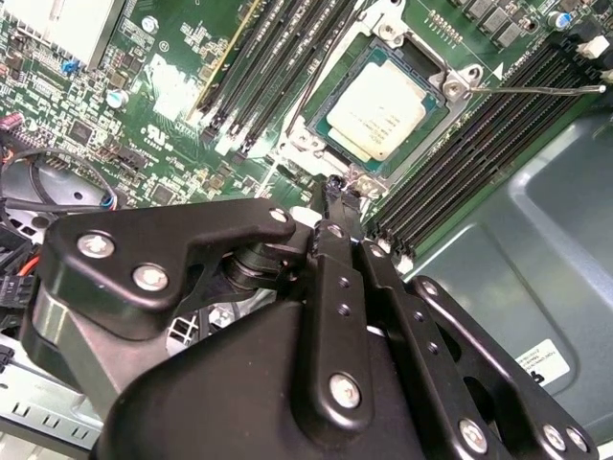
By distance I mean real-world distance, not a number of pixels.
Operator: How far from the spot at (374, 433) is the spot at (238, 328)? Roughly is fine.
Robot: 31 millimetres
Operator: The cpu seen at (383, 109) — depth? Roughly is fine.
Robot: 202 millimetres
Operator: What's the range from the camera to the spot at (182, 62)? Roughly is fine.
Robot: 201 millimetres
Operator: does the spot at (528, 319) sit closer to the lens than the spot at (238, 328) does
Write 1 for yes and 0 for no.
Robot: 0
Operator: Does the camera see the spot at (83, 343) from a shorter distance than the spot at (238, 17)? Write 1 for yes and 0 for no.
Robot: 1
